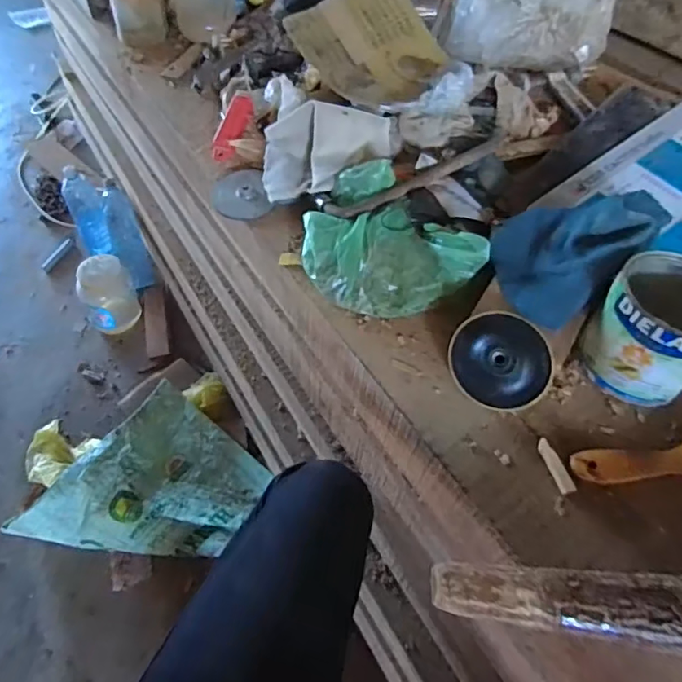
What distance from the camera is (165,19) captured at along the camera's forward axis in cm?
88.3

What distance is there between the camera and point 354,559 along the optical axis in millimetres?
620

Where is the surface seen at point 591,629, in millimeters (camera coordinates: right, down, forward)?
(161, 181, 405)

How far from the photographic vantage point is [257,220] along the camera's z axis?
64.0 cm

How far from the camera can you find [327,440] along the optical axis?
2.506ft

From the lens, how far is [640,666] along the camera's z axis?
1.420 feet

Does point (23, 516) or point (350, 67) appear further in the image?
point (23, 516)

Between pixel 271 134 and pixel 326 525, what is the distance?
19.28 inches

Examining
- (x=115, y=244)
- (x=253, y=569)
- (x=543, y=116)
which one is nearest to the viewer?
(x=253, y=569)

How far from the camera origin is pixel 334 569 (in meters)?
0.595

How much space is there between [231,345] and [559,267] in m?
0.617

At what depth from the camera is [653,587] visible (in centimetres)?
41.7

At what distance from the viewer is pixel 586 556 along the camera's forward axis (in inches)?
18.62

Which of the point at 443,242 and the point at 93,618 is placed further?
the point at 93,618

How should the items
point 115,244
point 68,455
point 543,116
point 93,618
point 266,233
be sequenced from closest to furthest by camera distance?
point 266,233, point 543,116, point 93,618, point 68,455, point 115,244

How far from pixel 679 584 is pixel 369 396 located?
0.896 feet

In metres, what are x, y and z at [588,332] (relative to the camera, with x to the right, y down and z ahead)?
(0.241, -0.017, 0.544)

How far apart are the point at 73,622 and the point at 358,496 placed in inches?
26.04

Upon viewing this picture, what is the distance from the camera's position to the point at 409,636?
0.756 meters

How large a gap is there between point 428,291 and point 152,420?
0.723m

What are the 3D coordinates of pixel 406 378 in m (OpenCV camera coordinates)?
(0.061, 0.030, 0.537)

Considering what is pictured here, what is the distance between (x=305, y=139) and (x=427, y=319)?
29.7 centimetres

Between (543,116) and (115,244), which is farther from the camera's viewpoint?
(115,244)
